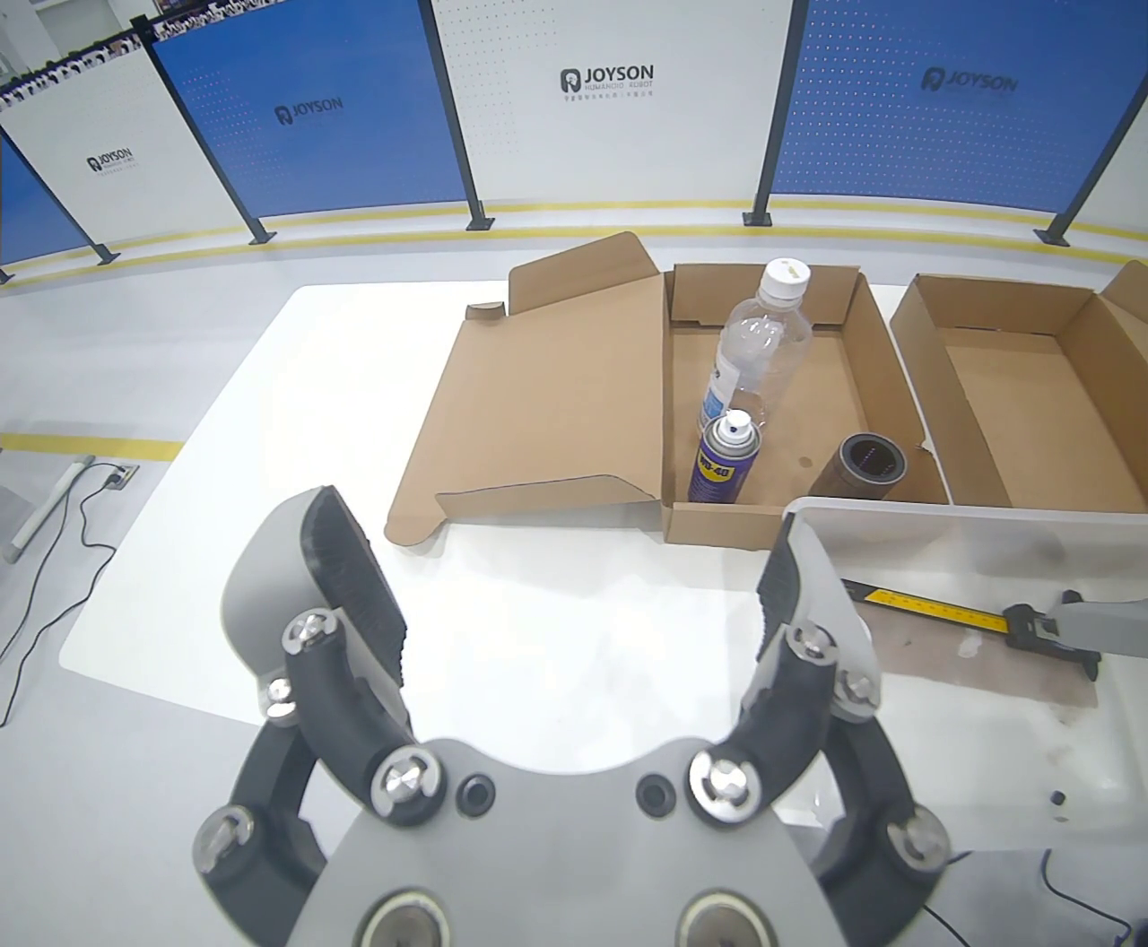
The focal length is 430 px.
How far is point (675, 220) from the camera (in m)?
2.121
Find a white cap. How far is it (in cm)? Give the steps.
Pixel: (787, 277)
Edges: (763, 273), (807, 284)
Apparent size = sqrt((807 - 763)**2 + (284 - 273)**2) = 45 px
True size ~ 3.0 cm
Depth = focal length * true size / apparent size = 430 * 3.0 / 45 = 28.7 cm
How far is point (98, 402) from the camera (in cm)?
193.1
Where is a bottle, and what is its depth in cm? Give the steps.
Pixel: (767, 336)
Edges: (722, 331), (796, 368)
Apparent size = sqrt((796 - 722)**2 + (368 - 331)**2) = 83 px
True size ~ 6.4 cm
Depth = focal length * true size / apparent size = 430 * 6.4 / 83 = 33.2 cm
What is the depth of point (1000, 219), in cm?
188.3
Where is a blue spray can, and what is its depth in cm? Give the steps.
Pixel: (731, 438)
Edges: (698, 451), (751, 465)
Apparent size = sqrt((751 - 698)**2 + (465 - 451)**2) = 55 px
True size ~ 4.1 cm
Depth = focal length * true size / apparent size = 430 * 4.1 / 55 = 32.1 cm
